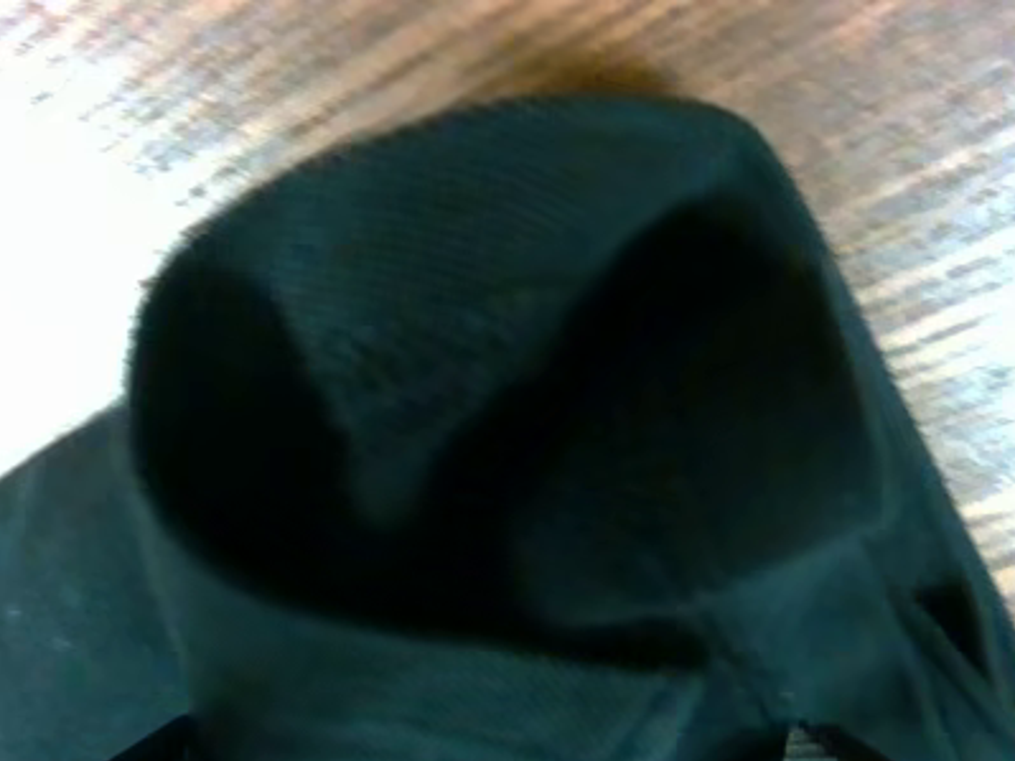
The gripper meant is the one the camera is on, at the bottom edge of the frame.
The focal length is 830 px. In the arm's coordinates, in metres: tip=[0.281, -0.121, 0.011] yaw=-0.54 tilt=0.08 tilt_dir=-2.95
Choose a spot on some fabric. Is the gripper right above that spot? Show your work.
Fabric: at (504, 495)
Where the gripper would land: (513, 664)
Offset right in the picture ≈ -0.002 m
Offset up in the picture ≈ 0.025 m
Picture right, in the arm's axes = (cos(yaw), sin(yaw)) = (cos(-0.54), sin(-0.54)) = (0.858, -0.514)
Picture up, in the arm's axes = (-sin(yaw), cos(yaw)) = (0.514, 0.858)
Move = offset right × picture right + offset up × picture up = -0.002 × (0.858, -0.514) + 0.025 × (0.514, 0.858) = (0.011, 0.022) m
Goal = tip + move = (0.281, -0.121) + (0.011, 0.022) = (0.292, -0.099) m
Length of the move = √(0.011² + 0.022²) = 0.025 m
Lined up (within 0.02 m)? 0.025 ≥ 0.02, so no
